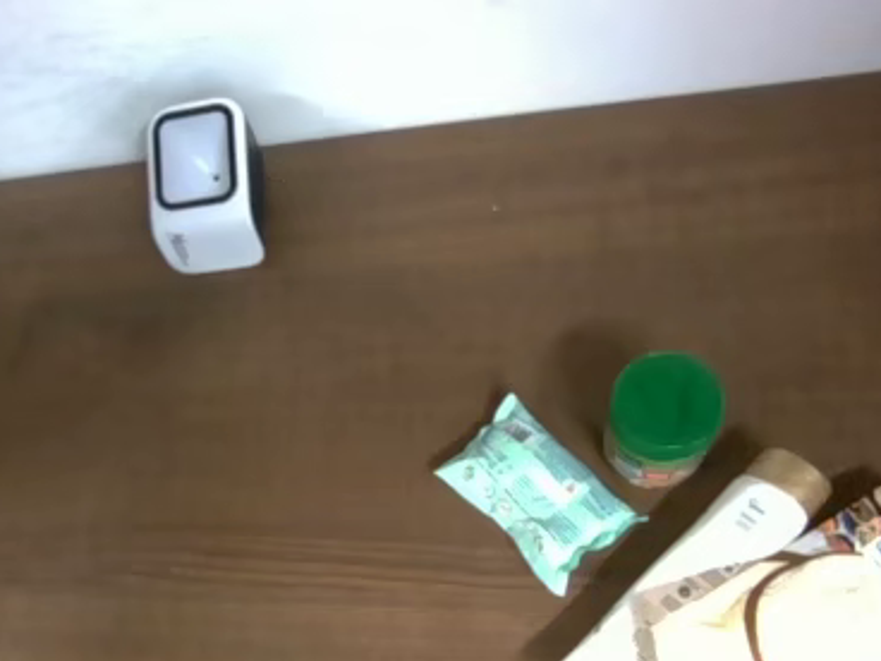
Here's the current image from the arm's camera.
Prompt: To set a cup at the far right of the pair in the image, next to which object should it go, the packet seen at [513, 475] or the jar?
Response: the jar

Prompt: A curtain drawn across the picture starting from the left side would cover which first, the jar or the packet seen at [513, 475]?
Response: the packet

